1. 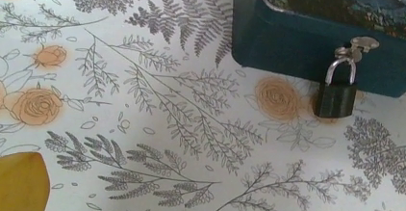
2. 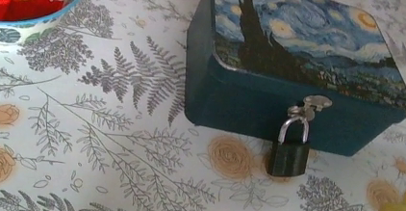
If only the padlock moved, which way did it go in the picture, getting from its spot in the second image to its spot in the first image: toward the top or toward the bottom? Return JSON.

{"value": "toward the top"}

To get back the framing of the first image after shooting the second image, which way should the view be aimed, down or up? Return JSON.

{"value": "down"}

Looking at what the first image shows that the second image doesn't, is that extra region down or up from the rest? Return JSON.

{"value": "down"}

